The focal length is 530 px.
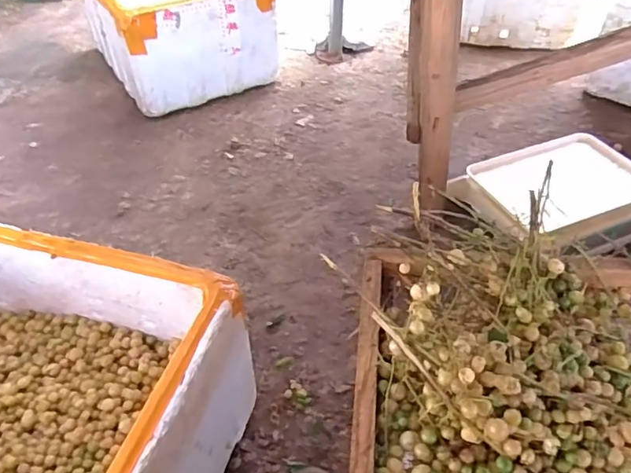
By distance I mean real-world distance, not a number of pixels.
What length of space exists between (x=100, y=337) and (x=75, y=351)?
3.7 cm

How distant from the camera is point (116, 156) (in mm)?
1291

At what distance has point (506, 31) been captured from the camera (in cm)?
160.3

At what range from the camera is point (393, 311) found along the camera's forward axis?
1.912 feet

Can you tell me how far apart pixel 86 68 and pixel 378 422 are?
156.3 cm

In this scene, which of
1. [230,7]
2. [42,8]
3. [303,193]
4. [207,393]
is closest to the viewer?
[207,393]

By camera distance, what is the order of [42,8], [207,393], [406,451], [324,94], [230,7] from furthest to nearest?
[42,8] > [324,94] > [230,7] > [207,393] > [406,451]

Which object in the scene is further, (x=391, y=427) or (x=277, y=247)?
(x=277, y=247)

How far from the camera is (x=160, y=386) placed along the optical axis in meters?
0.55

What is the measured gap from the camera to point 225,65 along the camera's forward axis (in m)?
1.42

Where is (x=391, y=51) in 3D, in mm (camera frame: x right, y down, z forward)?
(234, -573, 1627)

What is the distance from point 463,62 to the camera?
1.72 m

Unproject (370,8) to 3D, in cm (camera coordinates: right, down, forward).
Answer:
(19.4, -81.6, 187.4)

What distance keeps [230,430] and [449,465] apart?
1.246ft

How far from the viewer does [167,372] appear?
0.56m

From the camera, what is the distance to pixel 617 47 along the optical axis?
0.85 m

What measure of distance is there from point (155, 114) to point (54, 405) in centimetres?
89.8

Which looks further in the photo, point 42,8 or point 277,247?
point 42,8

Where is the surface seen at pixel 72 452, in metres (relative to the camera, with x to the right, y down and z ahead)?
(-0.286, 0.254, 0.625)

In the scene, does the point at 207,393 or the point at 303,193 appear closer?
the point at 207,393

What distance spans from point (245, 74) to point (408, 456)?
1231 millimetres

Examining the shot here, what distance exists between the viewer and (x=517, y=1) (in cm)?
154.2

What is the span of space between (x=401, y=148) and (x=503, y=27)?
0.62 m
